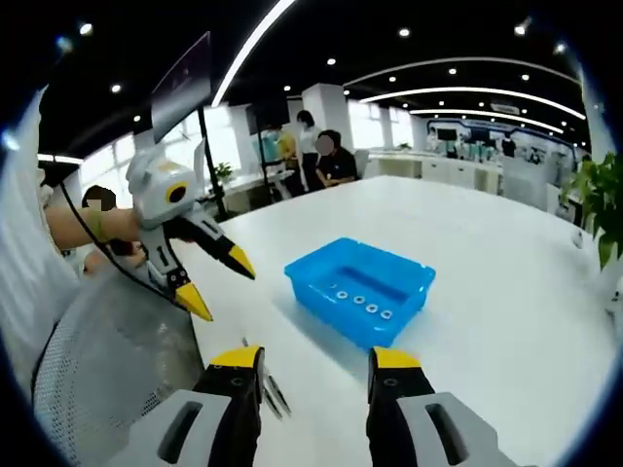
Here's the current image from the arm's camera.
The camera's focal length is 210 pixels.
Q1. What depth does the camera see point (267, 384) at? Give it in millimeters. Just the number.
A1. 179

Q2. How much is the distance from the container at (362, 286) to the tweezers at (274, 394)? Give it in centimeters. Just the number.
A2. 19.6

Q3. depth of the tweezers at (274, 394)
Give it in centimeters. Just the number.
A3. 16.8

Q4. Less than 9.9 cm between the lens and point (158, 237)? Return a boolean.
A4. False

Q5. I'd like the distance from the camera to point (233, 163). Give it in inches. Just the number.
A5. 149.0

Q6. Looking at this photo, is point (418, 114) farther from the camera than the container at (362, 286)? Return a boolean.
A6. True

